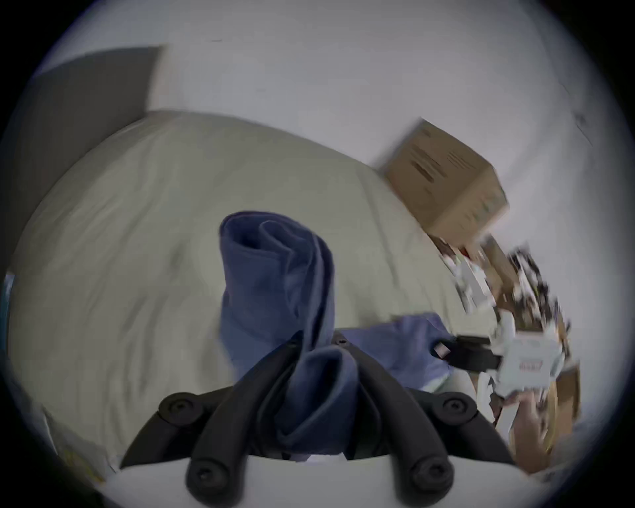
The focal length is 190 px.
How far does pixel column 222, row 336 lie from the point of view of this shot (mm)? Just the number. 211
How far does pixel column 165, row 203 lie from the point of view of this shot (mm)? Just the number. 294
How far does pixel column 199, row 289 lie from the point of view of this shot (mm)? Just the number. 241
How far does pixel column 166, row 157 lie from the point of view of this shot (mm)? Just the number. 373
